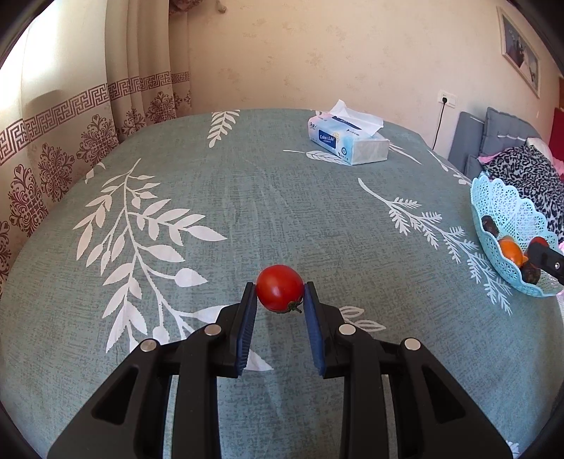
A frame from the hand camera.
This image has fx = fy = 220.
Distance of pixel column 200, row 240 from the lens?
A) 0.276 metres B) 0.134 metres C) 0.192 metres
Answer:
C
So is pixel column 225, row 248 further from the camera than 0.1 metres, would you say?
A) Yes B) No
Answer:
A
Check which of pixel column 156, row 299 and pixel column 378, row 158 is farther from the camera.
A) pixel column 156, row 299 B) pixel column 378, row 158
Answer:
B
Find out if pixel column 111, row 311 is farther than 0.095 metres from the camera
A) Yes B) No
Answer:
A
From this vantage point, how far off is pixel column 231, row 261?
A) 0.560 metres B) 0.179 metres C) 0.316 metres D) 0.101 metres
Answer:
B
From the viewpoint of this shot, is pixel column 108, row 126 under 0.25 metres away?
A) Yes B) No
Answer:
B
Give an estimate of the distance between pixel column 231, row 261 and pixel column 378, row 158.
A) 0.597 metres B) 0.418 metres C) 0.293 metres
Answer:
C
